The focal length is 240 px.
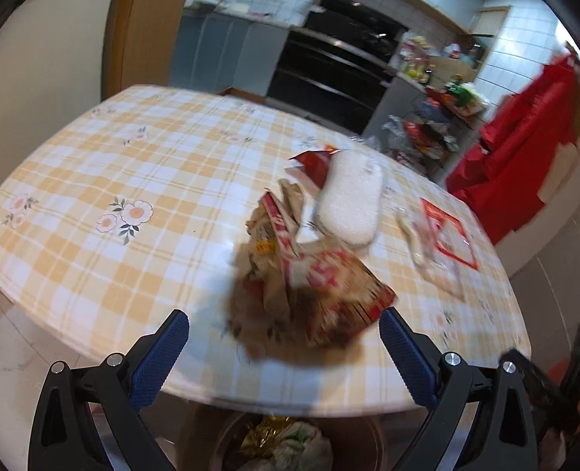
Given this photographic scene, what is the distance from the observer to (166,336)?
0.08 metres

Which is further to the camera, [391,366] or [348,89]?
[348,89]

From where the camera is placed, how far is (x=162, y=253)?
8.21 inches

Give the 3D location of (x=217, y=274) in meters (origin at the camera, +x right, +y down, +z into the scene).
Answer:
(-0.069, 0.037, 0.218)

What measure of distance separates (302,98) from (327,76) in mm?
302

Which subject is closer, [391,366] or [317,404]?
[317,404]

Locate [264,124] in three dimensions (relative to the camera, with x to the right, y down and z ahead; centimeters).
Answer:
(-5.2, -23.8, 46.5)

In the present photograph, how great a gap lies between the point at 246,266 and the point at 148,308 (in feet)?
0.34

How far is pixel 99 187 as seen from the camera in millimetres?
224

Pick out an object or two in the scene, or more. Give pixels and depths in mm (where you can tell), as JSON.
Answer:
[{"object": "brown trash bin", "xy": [295, 448]}, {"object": "crumpled brown-and-red paper bag", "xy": [302, 290], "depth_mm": 170}, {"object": "white fuzzy insole", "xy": [349, 196], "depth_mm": 308}, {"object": "small red-orange sachet", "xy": [310, 159], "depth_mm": 355}]

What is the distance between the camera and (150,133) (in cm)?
32.6

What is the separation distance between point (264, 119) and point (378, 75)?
5.323 feet

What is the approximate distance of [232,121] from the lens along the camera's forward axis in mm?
434

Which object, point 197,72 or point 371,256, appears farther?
point 197,72

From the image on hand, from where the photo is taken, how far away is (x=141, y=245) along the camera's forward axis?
20.4cm

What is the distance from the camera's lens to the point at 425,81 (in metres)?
1.42

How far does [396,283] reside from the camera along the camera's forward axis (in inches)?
11.61

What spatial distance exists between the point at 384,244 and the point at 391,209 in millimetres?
110
